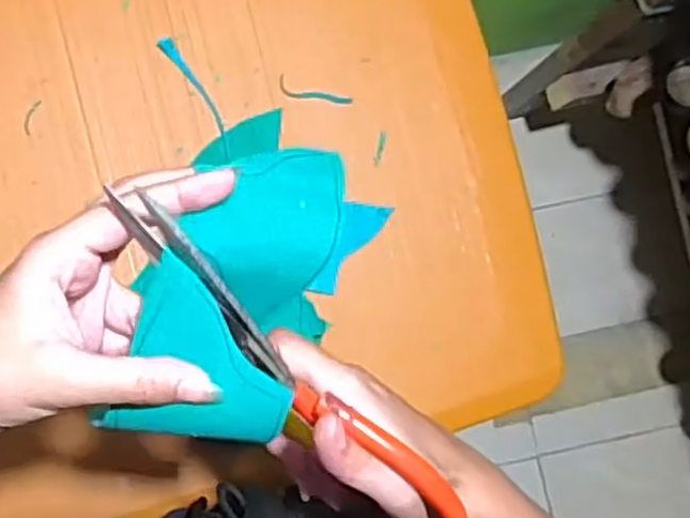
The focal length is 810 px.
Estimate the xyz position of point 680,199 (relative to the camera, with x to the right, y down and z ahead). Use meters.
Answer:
(0.456, -0.080, 1.207)

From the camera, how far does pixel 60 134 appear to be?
56.6cm

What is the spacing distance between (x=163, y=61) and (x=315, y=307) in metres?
0.213

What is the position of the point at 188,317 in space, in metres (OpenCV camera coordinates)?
(-0.059, 0.022, 0.299)

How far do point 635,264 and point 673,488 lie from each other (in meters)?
0.374

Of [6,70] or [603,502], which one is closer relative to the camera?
[6,70]

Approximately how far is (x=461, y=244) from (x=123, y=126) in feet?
0.877

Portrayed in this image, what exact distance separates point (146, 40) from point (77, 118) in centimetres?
7.8

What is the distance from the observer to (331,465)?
30.9 cm

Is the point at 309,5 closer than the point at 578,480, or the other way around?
the point at 309,5

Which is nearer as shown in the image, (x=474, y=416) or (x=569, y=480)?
(x=474, y=416)

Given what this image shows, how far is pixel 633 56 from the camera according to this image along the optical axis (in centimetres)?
117.4

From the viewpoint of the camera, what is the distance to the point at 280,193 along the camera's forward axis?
315mm

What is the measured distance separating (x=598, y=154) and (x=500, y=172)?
2.654 ft

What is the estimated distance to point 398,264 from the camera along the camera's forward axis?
62.1 cm

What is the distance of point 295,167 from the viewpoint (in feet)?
1.054

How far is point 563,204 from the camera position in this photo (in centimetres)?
142.6

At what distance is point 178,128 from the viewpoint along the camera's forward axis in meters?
0.590

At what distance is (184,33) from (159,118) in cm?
6.7

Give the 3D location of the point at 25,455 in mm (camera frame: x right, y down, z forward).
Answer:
(-216, 133, 520)

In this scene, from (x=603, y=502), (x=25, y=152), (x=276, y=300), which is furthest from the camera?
(x=603, y=502)

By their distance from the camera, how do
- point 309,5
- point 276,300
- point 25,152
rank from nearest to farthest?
point 276,300 → point 25,152 → point 309,5

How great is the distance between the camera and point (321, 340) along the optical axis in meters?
0.586
